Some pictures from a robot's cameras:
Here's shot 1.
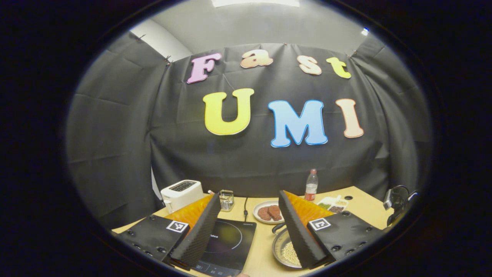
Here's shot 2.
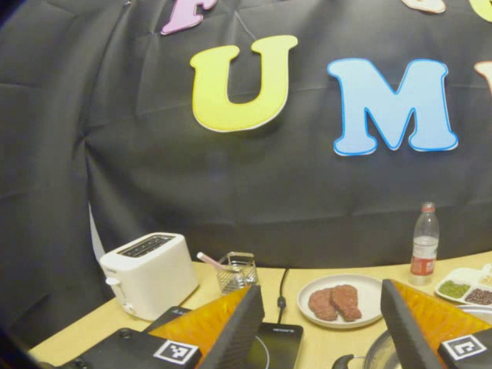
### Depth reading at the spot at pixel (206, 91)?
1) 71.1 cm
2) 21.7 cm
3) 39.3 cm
1

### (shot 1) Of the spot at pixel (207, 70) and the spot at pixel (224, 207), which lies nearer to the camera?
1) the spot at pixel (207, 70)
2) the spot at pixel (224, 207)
2

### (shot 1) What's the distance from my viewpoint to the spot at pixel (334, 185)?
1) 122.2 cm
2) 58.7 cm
2

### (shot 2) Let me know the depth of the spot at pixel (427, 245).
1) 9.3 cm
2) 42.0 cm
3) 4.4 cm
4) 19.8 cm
2

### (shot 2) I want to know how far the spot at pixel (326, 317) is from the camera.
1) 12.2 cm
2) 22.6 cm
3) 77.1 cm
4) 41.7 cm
4

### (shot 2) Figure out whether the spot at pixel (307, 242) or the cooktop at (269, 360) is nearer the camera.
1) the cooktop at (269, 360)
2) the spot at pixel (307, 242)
1

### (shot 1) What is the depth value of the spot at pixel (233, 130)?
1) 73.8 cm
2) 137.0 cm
1

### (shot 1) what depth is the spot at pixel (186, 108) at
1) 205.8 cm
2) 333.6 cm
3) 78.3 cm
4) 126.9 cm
3

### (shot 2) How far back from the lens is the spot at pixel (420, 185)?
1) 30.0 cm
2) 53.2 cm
2

